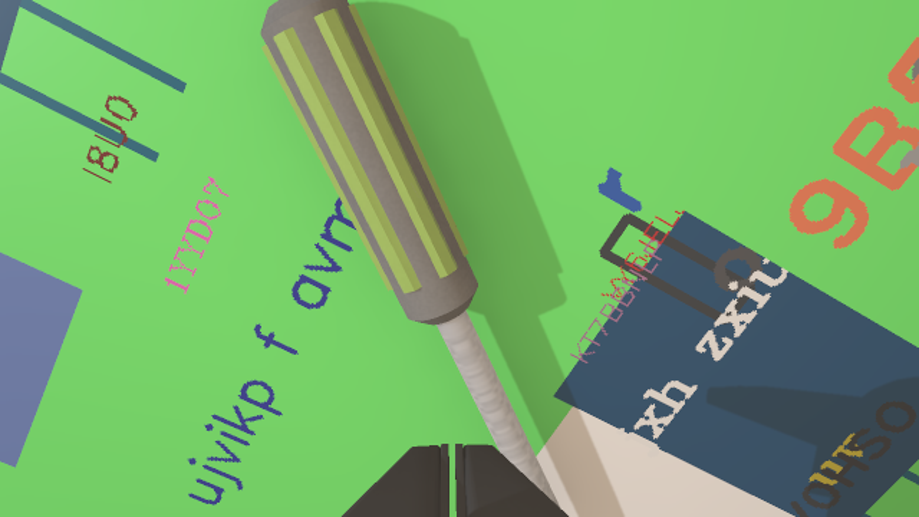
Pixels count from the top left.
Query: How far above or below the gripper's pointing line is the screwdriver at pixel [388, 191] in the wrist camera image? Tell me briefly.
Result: 37 mm up in the tool frame.
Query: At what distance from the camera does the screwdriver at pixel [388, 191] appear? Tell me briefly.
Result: Close to 108 mm.
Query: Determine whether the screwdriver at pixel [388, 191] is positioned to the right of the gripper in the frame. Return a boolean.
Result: False
